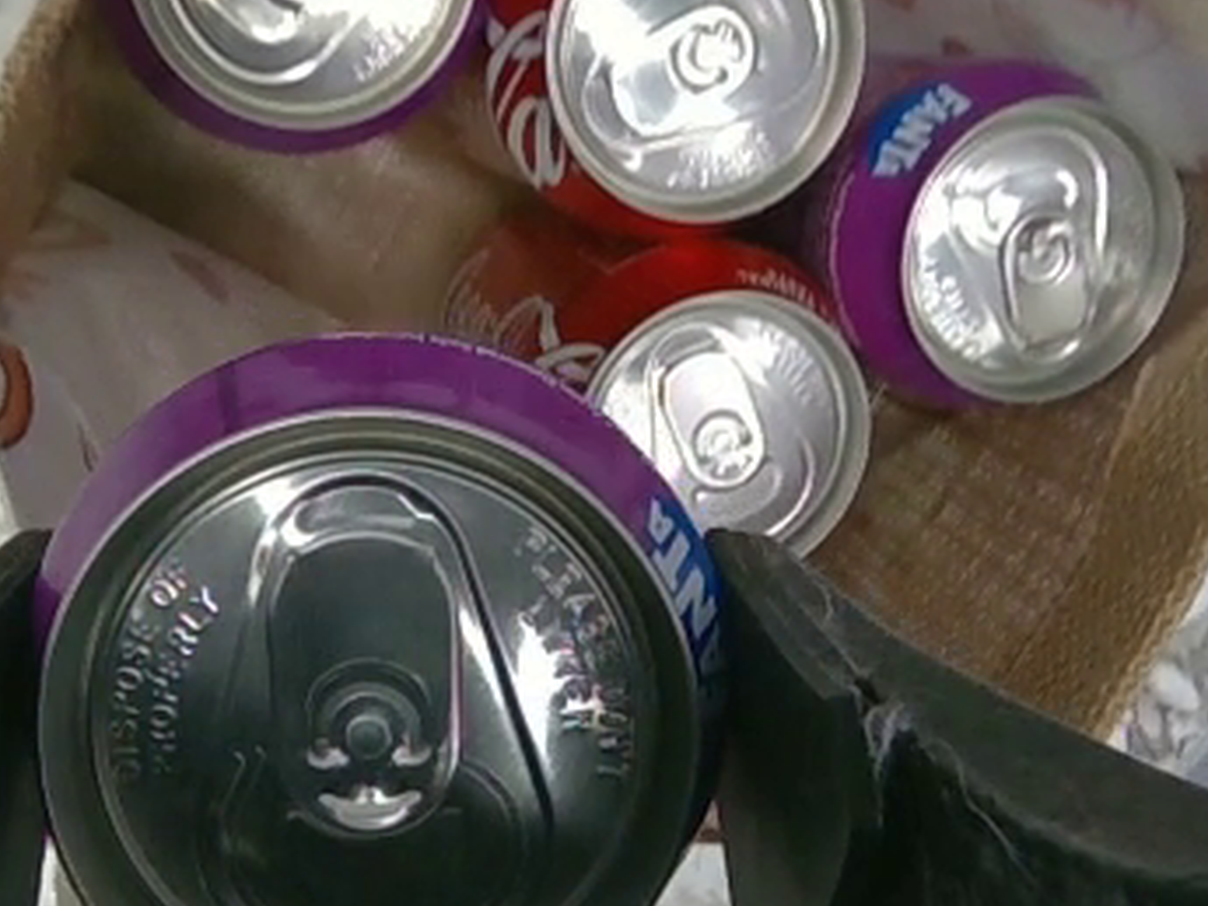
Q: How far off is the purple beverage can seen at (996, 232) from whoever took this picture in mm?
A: 243
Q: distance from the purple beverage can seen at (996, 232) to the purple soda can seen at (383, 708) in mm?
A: 173
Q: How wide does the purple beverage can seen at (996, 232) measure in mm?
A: 66
